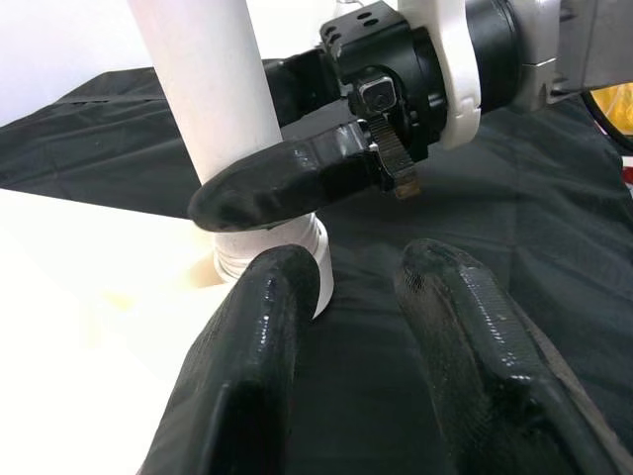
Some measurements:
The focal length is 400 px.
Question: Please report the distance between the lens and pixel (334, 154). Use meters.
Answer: 0.128 metres

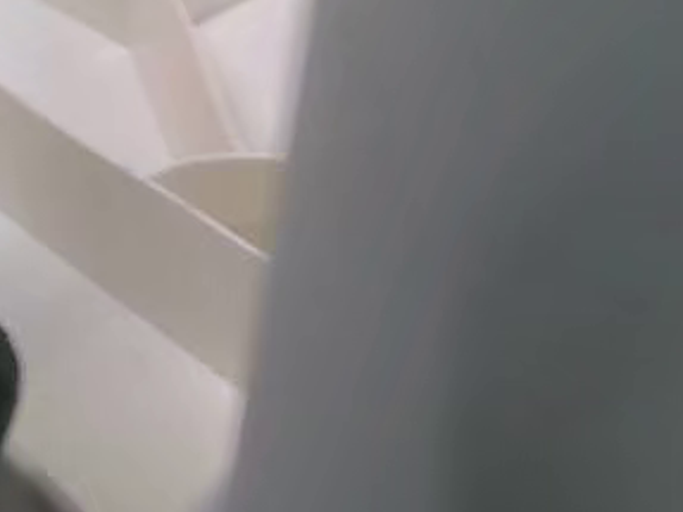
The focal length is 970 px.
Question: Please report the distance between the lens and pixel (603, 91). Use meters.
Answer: 0.045 metres

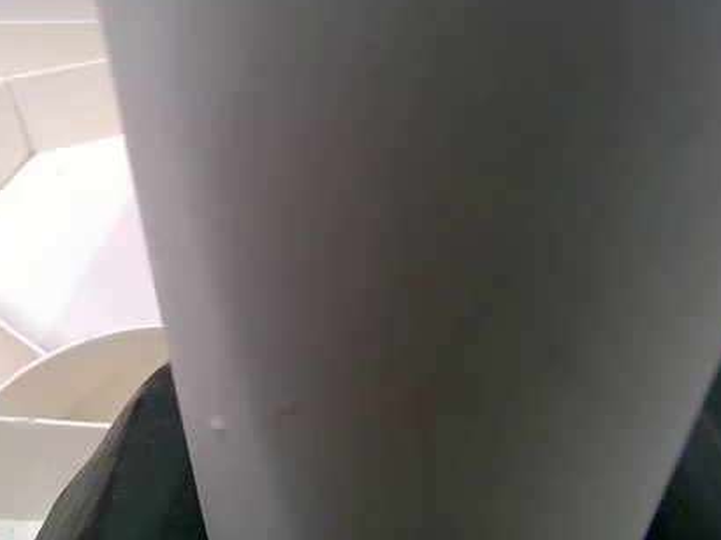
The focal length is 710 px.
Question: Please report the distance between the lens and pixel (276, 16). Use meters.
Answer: 0.044 metres

